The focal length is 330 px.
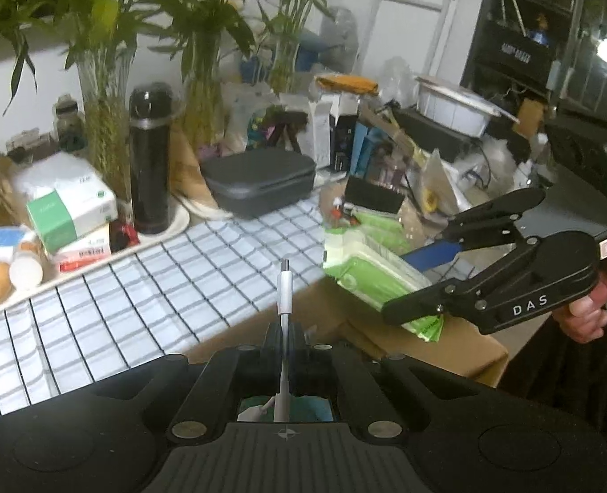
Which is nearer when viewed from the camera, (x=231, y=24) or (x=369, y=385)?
(x=369, y=385)

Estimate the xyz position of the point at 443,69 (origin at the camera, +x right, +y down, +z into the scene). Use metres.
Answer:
(0.567, -0.712, 1.101)

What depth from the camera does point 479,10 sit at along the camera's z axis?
0.906 m

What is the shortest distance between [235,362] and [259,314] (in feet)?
0.437

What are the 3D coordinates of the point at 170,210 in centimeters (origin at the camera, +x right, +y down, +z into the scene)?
(-24.3, -6.7, 56.9)

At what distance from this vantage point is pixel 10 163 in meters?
0.425

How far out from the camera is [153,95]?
38.9 centimetres

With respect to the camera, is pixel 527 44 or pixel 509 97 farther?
pixel 509 97

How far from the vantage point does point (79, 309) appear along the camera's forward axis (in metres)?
0.367

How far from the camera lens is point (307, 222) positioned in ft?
2.068

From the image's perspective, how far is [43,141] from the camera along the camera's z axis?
68.8 centimetres

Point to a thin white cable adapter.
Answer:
(285,297)

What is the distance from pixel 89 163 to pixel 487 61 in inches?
53.23

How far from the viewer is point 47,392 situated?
10.42 inches

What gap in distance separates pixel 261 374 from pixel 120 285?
40.7 centimetres

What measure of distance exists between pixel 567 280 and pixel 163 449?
0.598 ft

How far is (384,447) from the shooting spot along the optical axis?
5.3 cm

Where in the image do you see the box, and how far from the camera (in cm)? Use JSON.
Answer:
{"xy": [458, 351], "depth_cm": 26.4}
